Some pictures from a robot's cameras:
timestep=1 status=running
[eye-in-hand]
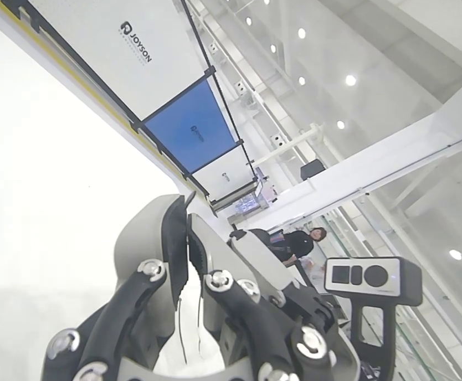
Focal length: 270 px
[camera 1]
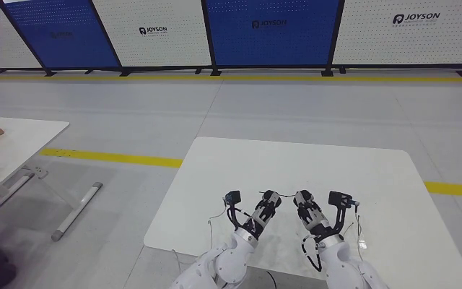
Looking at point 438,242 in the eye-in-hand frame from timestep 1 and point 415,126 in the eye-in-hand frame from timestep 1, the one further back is point 438,242 in the eye-in-hand frame from timestep 1.
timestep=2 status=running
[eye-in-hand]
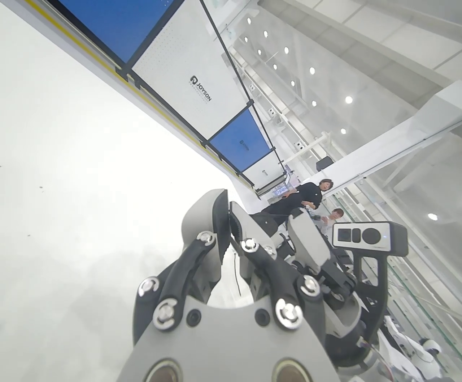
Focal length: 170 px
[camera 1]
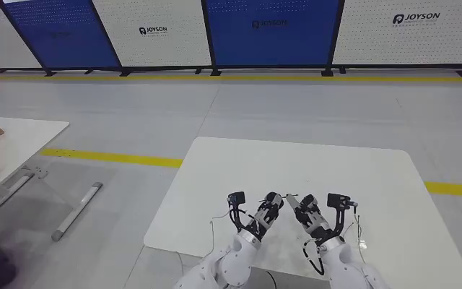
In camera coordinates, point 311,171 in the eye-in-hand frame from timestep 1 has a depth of 16 feet.
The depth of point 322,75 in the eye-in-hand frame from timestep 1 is 16 feet.
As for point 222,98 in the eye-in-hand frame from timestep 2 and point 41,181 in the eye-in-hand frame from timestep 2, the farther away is point 222,98 in the eye-in-hand frame from timestep 2.
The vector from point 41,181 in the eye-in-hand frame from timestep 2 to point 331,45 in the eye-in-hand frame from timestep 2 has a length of 17 feet.
